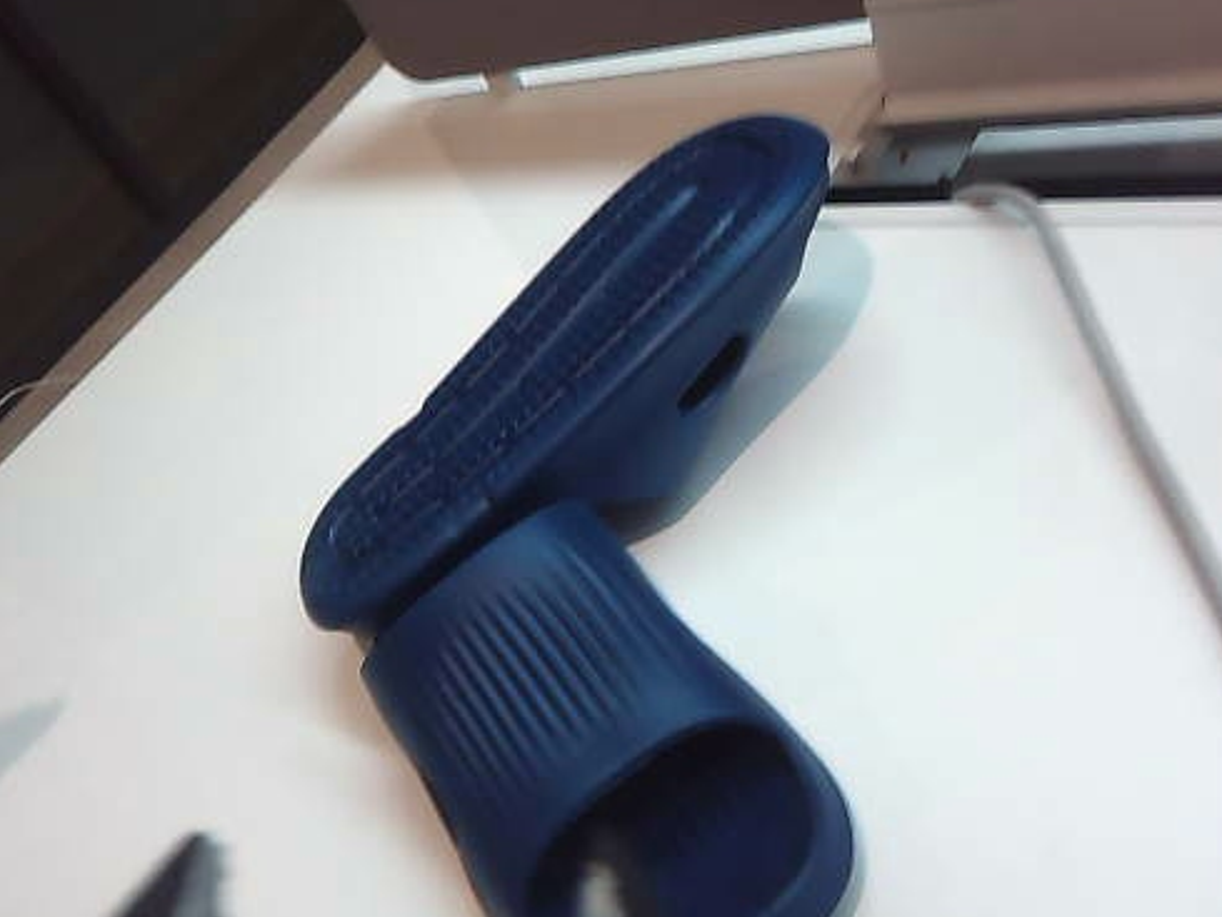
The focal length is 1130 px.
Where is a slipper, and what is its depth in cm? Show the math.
Location: (583, 398)
Endpoints: (370, 637), (826, 143)
Span in pixels = √((826 - 370)² + (637 - 143)²) = 672 px
True span ≈ 25.6 cm
Distance = focal length × true span / span in pixels = 1130 × 25.6 / 672 = 43.0 cm
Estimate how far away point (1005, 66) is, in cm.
55.6
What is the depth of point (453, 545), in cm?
41.5
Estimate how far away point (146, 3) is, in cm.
290.6
